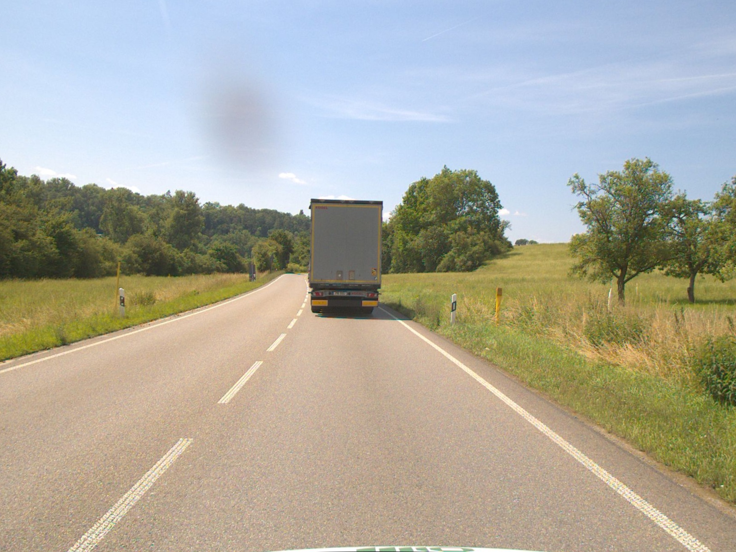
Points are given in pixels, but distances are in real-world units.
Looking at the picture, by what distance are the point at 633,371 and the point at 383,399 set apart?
4276 millimetres

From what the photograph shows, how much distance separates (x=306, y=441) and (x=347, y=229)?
747 inches

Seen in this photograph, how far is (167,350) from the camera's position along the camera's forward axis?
14261 millimetres

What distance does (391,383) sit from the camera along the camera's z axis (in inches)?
410

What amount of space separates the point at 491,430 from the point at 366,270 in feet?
60.2

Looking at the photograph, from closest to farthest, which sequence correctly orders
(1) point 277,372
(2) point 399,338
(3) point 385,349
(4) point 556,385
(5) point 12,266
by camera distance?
(4) point 556,385 → (1) point 277,372 → (3) point 385,349 → (2) point 399,338 → (5) point 12,266

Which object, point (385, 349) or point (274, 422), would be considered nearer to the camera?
point (274, 422)

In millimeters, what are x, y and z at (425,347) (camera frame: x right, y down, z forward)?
(1238, 1452, 15951)

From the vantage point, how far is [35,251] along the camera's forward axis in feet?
232

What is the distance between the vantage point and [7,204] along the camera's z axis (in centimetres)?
7007

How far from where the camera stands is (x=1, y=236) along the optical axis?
63003 mm

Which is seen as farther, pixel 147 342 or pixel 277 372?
pixel 147 342

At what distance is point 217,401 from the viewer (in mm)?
8933

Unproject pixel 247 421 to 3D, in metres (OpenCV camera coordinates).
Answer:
(-1.25, 1.44, 7.74)

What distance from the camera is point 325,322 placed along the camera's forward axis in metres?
23.2

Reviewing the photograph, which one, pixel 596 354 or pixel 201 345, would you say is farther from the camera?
pixel 201 345

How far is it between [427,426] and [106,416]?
134 inches

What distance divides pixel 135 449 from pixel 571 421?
4.43 m

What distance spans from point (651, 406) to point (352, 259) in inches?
698

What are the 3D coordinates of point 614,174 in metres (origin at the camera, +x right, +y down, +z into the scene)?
(10.41, -4.09, 31.18)

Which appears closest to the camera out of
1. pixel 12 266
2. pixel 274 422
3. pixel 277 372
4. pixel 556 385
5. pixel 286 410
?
pixel 274 422

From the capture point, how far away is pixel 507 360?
1307cm

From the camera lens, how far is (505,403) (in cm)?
905
